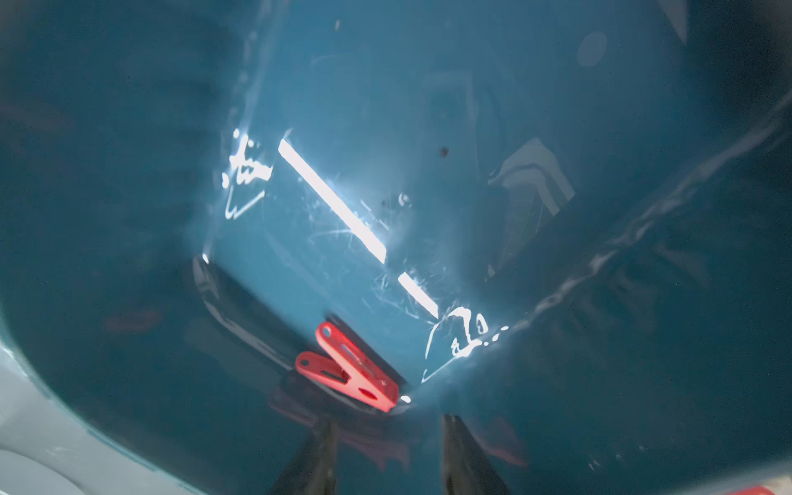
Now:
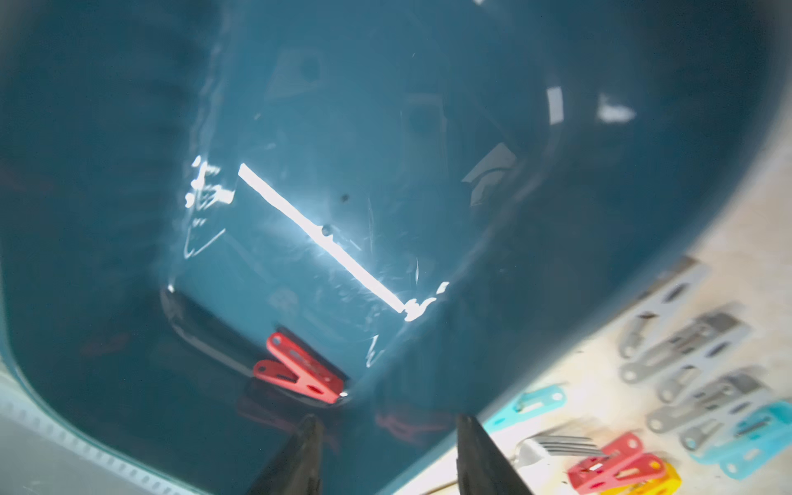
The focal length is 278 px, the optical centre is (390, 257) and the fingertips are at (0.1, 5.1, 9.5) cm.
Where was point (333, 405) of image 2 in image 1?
[386, 413]
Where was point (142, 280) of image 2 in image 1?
[173, 246]
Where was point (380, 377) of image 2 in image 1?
[450, 388]
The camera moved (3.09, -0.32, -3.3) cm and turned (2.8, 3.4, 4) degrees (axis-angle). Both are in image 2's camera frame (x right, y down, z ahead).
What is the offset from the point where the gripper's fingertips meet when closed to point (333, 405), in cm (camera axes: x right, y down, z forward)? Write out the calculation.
Same point in image 1: (386, 413)
Lens distortion: small
With the camera's turn undone = (386, 413) rotated by (-2.8, -3.4, -4) degrees = (381, 432)
Disparity in x = 381 − 333 = 48 px
Pixels from centre = 381 − 390 = -9 px
Depth = (focal length × move right − pixels from centre × move ahead) ÷ disparity = (278 × 3.09 − (-9) × (-3.3)) ÷ 48 = (859.02 − 29.7) ÷ 48 = 829.32 ÷ 48 = 17.3 cm
Right of the camera ≈ -3.6 cm
Down from the camera ≈ 8.6 cm
From the fingertips = (right, down, depth) − fingertips = (-3.6, 8.6, 17.3) − (0.1, 5.1, 9.5) = (-3.7, 3.5, 7.8) cm
Between the fingers? no
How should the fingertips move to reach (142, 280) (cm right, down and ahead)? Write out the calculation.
Same point in image 1: (173, 246)
Lens distortion: small
With the camera's turn undone = (173, 246) rotated by (-2.8, -3.4, -4) degrees = (145, 276)
Disparity in y = 276 − 280 = -4 px, too small to triangulate
Depth ≈ 14.9 cm
Right of the camera = (x − centre x) × depth ÷ focal length = (142 − 390) × 14.9 ÷ 278 = -13.3 cm
Down from the camera = (y − centre y) × depth ÷ focal length = (280 − 257) × 14.9 ÷ 278 = 1.2 cm
From the fingertips = (right, down, depth) − fingertips = (-13.3, 1.2, 14.9) − (0.1, 5.1, 9.5) = (-13.4, -3.9, 5.4) cm
Between the fingers? no
